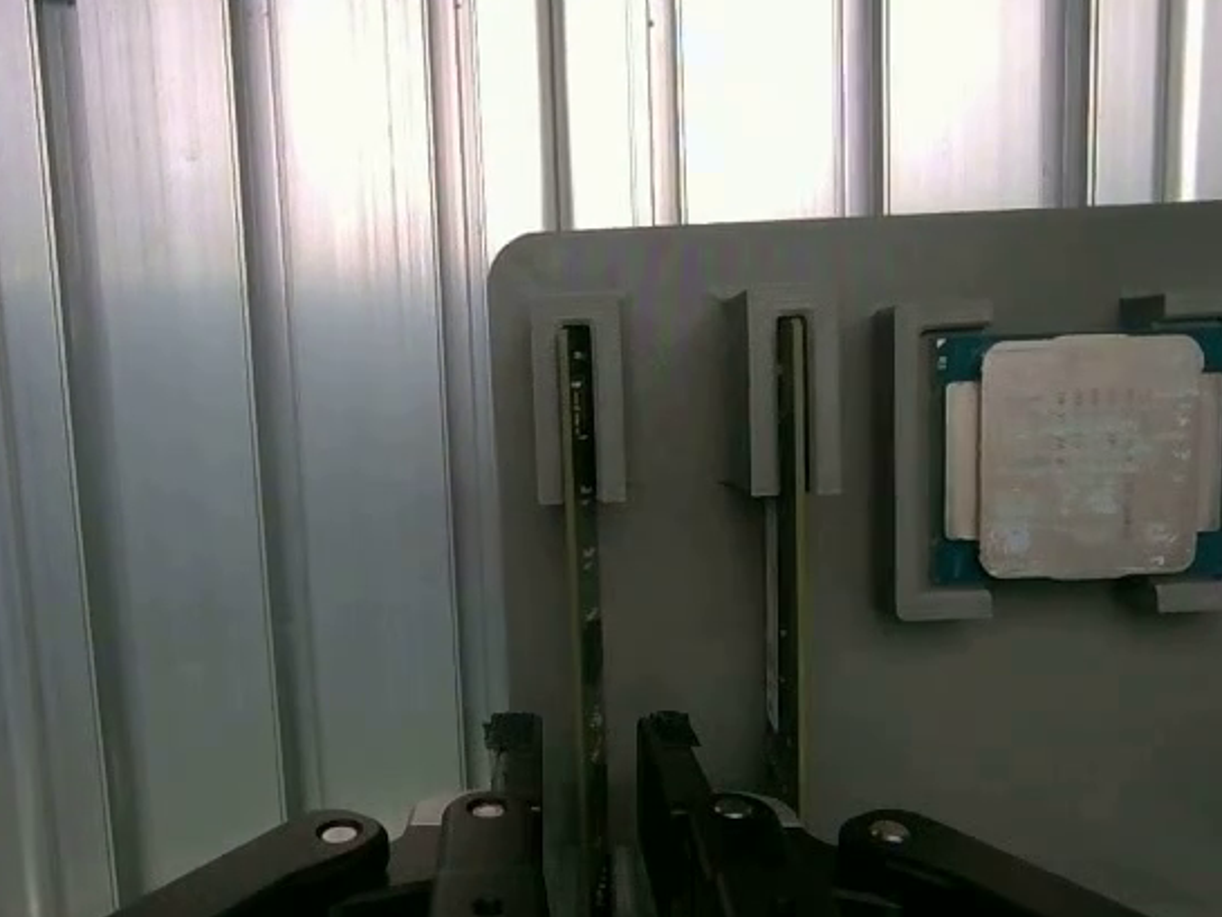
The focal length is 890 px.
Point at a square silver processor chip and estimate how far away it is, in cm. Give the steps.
Location: (1090, 415)
Endpoints: (1090, 337), (1090, 577)
Size in the image = 577 - 337 = 240 px
Actual size ~ 4.3 cm
Distance = focal length * actual size / size in the image = 890 * 4.3 / 240 = 15.9 cm
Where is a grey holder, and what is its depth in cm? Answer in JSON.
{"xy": [752, 312], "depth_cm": 14.7}
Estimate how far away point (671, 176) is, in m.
0.174
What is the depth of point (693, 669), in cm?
17.4
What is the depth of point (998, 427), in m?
0.154
